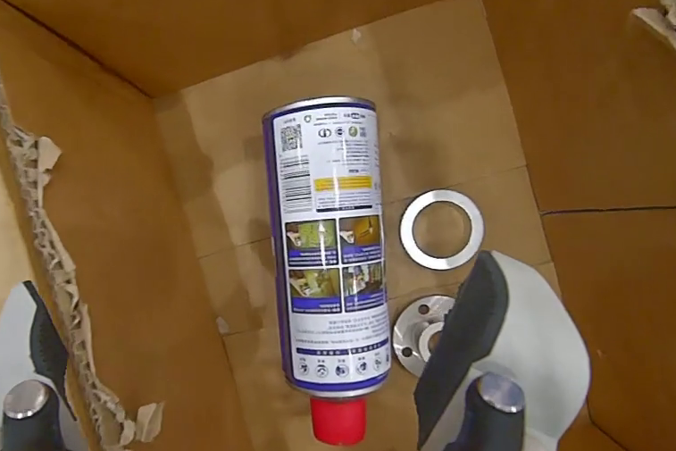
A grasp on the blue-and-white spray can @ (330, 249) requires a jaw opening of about 6 cm.
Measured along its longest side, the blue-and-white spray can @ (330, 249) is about 20 cm.
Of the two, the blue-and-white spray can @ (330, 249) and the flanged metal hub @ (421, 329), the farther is the flanged metal hub.
